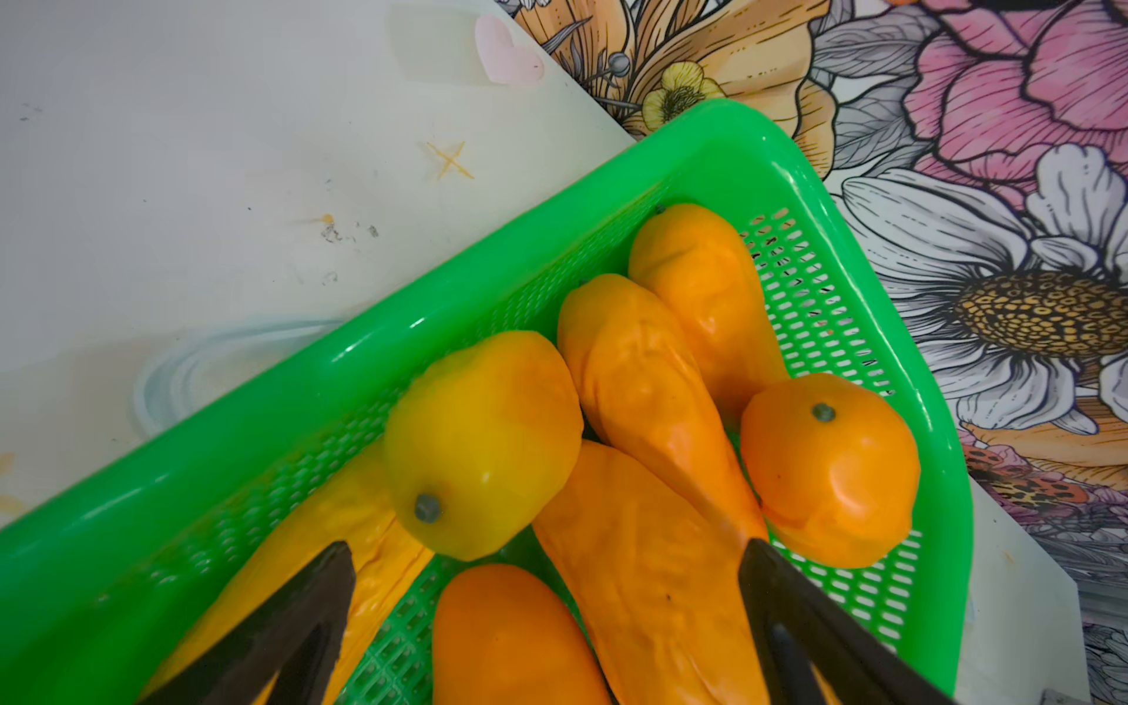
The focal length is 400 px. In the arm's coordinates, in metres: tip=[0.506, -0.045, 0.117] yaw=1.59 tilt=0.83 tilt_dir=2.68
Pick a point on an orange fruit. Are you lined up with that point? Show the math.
Orange fruit: pixel (640, 585)
Where the gripper would land if lowered vertically: (451, 506)
Gap right in the picture ≈ 0.044 m
Gap up in the picture ≈ -0.016 m
Picture right, in the arm's axes = (cos(yaw), sin(yaw)) = (cos(1.59), sin(1.59)) = (-0.019, 1.000)
Picture up, in the arm's axes = (-sin(yaw), cos(yaw)) = (-1.000, -0.019)
Move = gap right × picture right + gap up × picture up = 0.044 × (-0.019, 1.000) + (-0.016) × (-1.000, -0.019) = (0.015, 0.044) m
New position = tip + move = (0.506, -0.045) + (0.015, 0.044) = (0.521, -0.001) m
Distance to move = √(0.015² + 0.044²) = 0.046 m
Lined up (within 0.02 m)? 0.046 ≥ 0.02, so no
